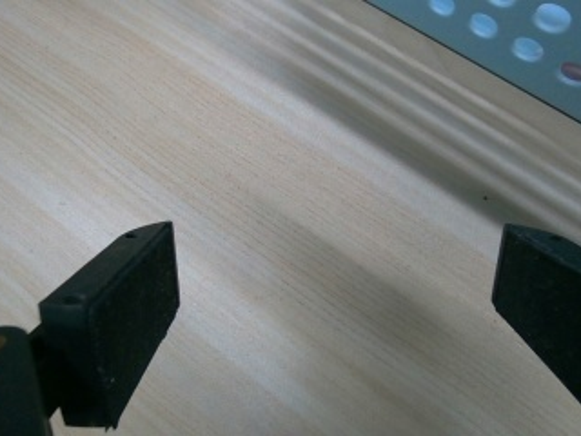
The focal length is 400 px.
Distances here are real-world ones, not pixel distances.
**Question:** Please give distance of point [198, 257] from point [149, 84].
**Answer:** 2.9 in

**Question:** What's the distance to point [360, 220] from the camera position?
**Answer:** The camera is 5.6 in from point [360, 220].

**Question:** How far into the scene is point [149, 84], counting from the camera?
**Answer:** Around 6.4 in.

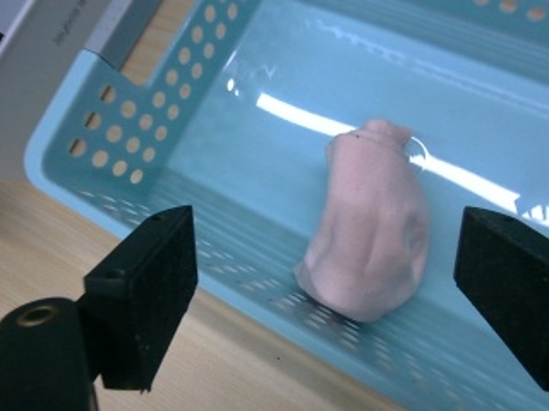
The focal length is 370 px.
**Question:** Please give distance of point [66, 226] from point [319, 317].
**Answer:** 7.5 in

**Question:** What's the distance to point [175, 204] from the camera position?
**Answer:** The camera is 9.6 in from point [175, 204].

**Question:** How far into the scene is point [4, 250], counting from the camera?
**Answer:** Around 10.5 in.

